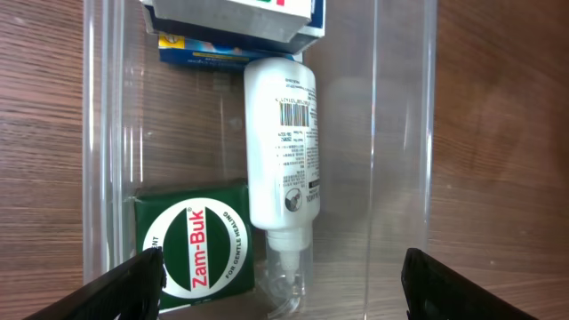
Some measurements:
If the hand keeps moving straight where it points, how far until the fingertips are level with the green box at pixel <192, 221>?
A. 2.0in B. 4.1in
A. 2.0in
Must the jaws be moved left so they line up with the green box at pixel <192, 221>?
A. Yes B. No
A. Yes
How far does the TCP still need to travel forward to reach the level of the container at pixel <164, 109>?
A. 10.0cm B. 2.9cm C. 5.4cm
A. 10.0cm
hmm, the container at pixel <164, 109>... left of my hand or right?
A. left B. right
A. left
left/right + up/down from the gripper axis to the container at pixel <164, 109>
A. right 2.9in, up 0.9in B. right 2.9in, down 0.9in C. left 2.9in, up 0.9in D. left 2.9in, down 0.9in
C. left 2.9in, up 0.9in
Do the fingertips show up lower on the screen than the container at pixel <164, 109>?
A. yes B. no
A. yes
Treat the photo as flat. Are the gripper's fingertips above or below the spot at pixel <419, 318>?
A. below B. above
B. above
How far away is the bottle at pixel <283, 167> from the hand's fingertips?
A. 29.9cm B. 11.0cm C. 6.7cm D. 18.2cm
C. 6.7cm
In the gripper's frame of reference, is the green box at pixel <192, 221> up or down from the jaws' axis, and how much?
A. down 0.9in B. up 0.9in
A. down 0.9in
